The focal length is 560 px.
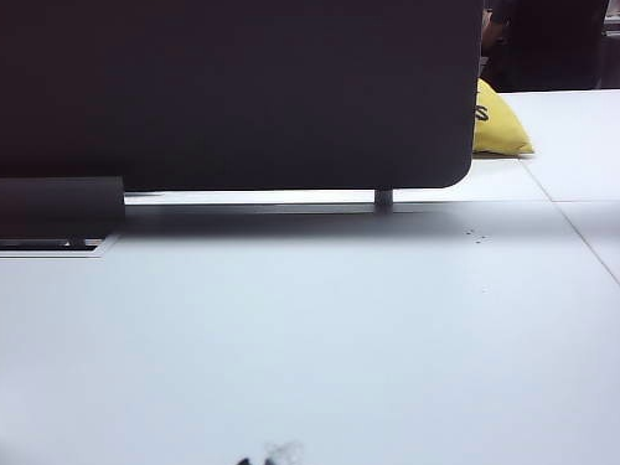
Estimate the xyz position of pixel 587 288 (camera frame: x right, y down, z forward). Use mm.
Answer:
(239, 48, 488)

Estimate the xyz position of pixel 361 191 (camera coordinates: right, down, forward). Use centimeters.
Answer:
(6.6, -5.3, 72.4)

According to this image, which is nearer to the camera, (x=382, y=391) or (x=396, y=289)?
(x=382, y=391)

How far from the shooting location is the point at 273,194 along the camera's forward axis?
0.739 m

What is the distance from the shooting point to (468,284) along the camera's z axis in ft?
1.646

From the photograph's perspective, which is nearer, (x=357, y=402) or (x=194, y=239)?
(x=357, y=402)

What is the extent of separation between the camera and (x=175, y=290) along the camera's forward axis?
1.694ft

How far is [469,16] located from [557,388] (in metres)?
0.387

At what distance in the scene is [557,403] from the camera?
0.356m

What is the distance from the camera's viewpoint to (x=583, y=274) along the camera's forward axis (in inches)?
20.06

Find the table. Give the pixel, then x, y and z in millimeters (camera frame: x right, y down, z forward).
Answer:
[403,357], at (68, 91, 406)

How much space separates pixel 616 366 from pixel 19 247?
1.916 ft

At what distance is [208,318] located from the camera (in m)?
0.470

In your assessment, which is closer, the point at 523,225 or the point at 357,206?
the point at 523,225

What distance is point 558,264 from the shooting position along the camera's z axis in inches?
20.85

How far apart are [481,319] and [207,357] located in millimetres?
217

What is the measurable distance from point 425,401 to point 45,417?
247mm

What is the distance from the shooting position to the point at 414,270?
0.532m
